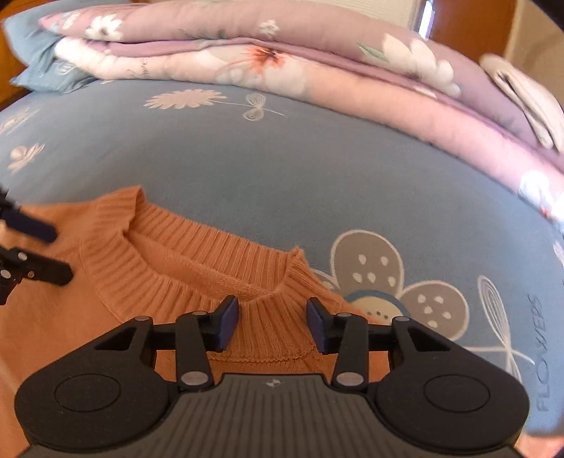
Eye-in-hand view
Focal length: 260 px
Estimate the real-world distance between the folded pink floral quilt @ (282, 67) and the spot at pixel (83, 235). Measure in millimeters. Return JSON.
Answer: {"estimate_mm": 438}
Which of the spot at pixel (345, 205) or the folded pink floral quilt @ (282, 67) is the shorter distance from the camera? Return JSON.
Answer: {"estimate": "spot at pixel (345, 205)"}
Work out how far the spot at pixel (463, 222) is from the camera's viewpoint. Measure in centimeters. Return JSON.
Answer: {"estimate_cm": 30.1}
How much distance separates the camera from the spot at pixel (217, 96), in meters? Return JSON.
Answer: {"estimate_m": 0.472}
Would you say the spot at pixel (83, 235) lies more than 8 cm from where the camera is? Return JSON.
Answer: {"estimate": true}
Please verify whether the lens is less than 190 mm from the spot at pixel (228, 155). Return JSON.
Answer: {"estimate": false}
